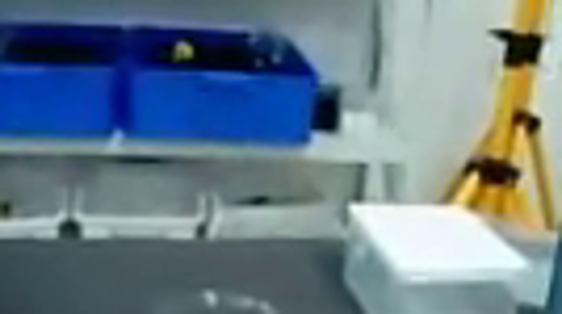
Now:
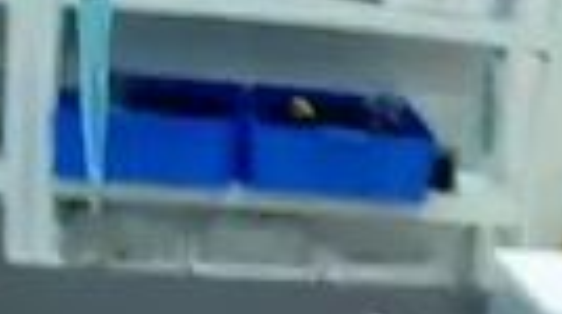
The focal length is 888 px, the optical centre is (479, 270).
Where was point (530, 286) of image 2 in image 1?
[383, 246]
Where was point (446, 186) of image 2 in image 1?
[330, 126]
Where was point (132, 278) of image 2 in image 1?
out of view
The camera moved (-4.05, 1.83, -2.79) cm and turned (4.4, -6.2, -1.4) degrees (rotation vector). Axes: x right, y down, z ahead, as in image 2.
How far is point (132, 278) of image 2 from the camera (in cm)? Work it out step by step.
In image 1: out of view, so can't triangulate
Depth ≈ 74.4 cm
